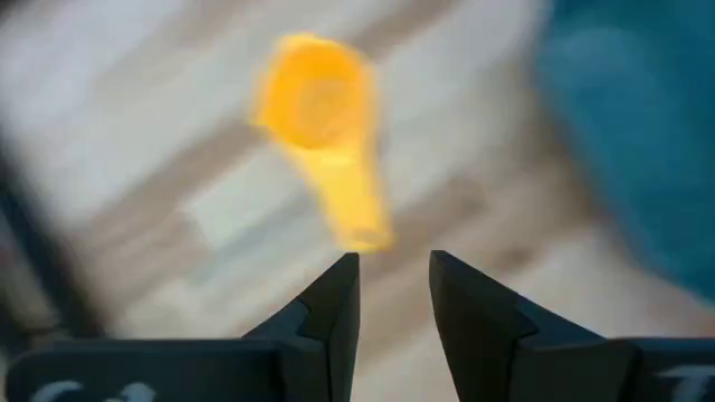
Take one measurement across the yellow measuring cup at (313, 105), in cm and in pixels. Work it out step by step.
Actual size ≈ 14.2 cm
Opposite edges: (304, 34), (328, 224)
Size in pixels = √((328 − 304)² + (224 − 34)²) = 192 px
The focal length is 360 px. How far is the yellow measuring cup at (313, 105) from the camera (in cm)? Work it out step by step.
Distance from the camera = focal length × actual size / size in pixels = 360 × 14.2 / 192 = 26.6 cm
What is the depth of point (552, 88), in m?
0.25
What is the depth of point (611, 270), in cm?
24.2
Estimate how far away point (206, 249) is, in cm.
26.3
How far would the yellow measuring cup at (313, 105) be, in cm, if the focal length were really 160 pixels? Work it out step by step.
Distance from the camera = focal length × actual size / size in pixels = 160 × 14.2 / 192 = 11.8 cm
